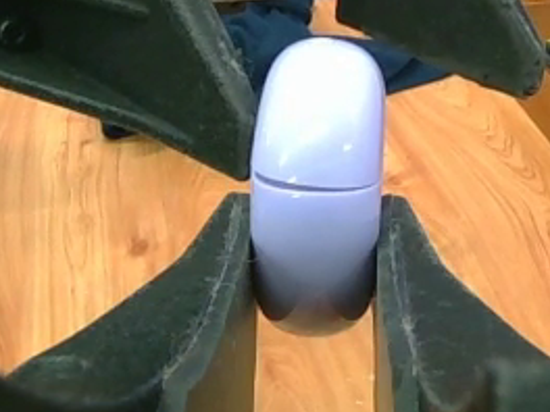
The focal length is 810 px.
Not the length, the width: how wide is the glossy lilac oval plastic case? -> About 19 mm.
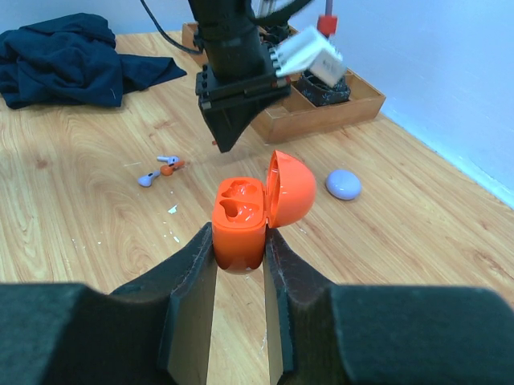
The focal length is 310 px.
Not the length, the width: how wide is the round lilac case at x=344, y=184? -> About 49 mm.
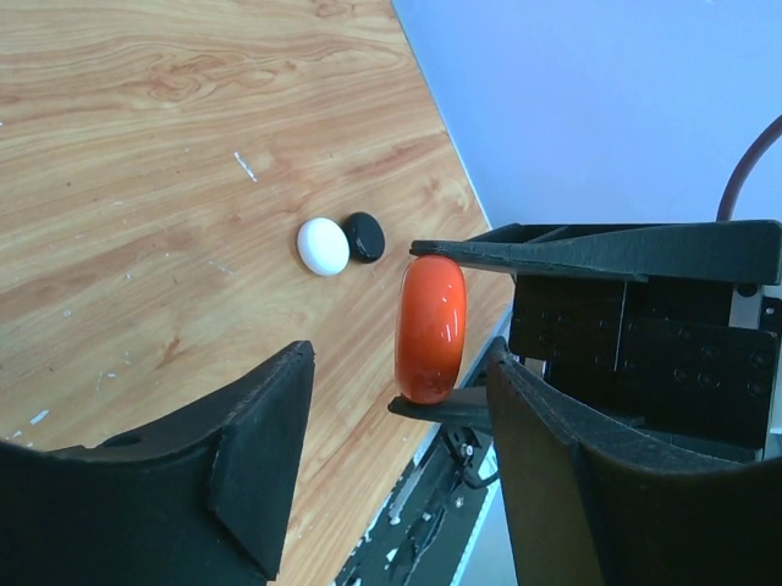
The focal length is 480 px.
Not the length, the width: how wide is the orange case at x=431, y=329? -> About 20 mm.
